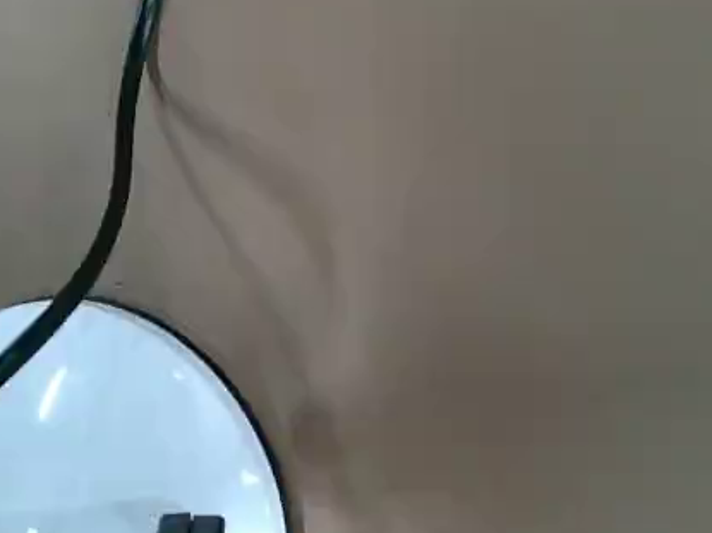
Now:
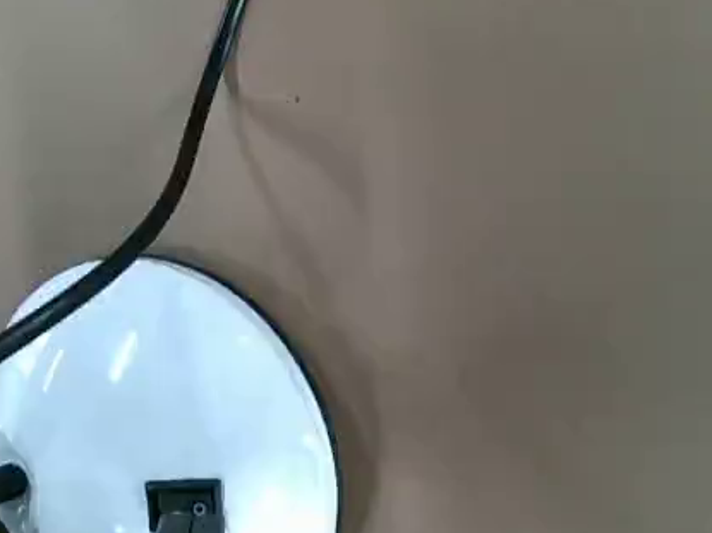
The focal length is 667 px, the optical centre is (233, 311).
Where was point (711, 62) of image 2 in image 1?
[647, 41]
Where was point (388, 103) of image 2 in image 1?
[314, 95]
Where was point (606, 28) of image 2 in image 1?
[537, 8]
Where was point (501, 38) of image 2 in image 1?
[429, 22]
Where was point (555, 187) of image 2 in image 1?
[490, 180]
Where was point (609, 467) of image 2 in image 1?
[560, 482]
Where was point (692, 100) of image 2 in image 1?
[629, 82]
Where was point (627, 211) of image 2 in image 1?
[566, 204]
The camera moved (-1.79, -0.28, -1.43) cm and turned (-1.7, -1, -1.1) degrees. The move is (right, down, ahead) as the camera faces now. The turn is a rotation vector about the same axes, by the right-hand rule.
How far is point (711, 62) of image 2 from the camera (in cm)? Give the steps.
Match in image 1: (647, 41)
Lens distortion: small
Corrected for the turn = (647, 41) rotated by (1.7, 1, 1.1) degrees = (674, 23)
Parallax in y = 23 − 62 = -39 px
Pixels from centre = 23 − 311 = -288 px
Depth = (focal length × move down − pixels from centre × move ahead) / parallax = (667 × (-0.28) − (-288) × (-1.43)) / (-39) = (-186.76 − 411.84) / (-39) = -598.6 / (-39) = 15.3 cm
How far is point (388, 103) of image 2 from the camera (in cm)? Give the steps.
Match in image 1: (314, 95)
Lens distortion: small
Corrected for the turn = (314, 95) rotated by (1.7, 1, 1.1) degrees = (331, 74)
Parallax in x = 331 − 388 = -57 px
Pixels from centre = 331 − 233 = 98 px
Depth = (focal length × move right − pixels from centre × move ahead) / parallax = (667 × (-1.79) − 98 × (-1.43)) / (-57) = (-1193.93 − (-140.14)) / (-57) = -1053.79 / (-57) = 18.5 cm
